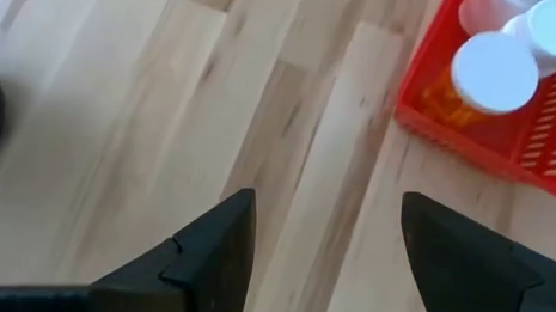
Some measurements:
Up or down in image to aim the gripper at the white cap at pixel (x=494, y=69): Up.
the white cap at pixel (x=494, y=69) side relative to gripper (left/right): Right.
fingertip-to-red basket at pixel (x=533, y=145) distance: 208 millimetres.
forward distance from the gripper tips along the gripper's axis to the white cap at pixel (x=494, y=69): 109 millimetres.
